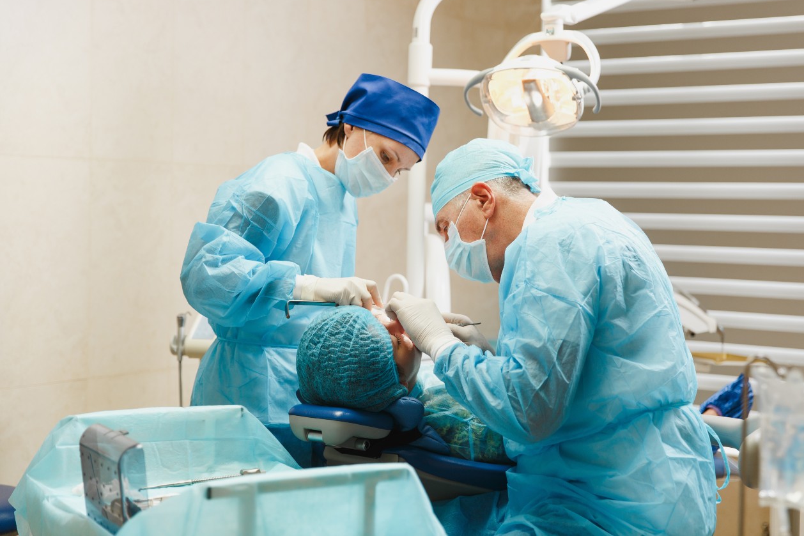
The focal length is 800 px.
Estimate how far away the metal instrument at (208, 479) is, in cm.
163.6
